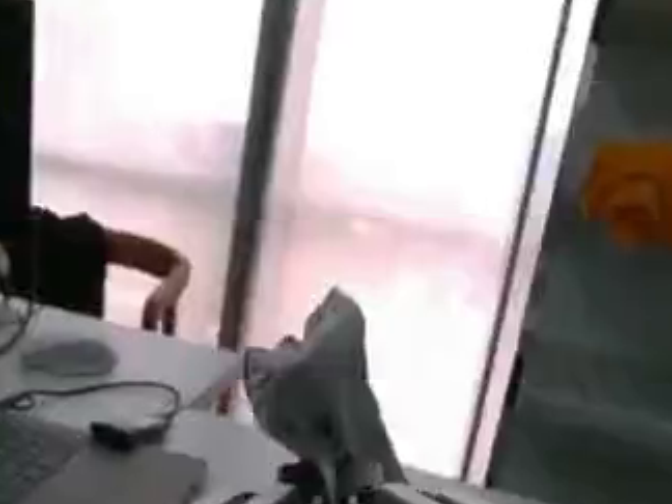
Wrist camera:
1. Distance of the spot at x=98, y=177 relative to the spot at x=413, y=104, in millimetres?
about 935 mm
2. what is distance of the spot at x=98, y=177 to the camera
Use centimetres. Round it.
about 199 cm
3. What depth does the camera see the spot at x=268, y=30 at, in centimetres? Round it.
about 181 cm
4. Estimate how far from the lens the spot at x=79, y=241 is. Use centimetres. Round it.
about 172 cm
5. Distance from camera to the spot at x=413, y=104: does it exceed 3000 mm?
nope
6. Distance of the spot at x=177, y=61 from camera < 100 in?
yep
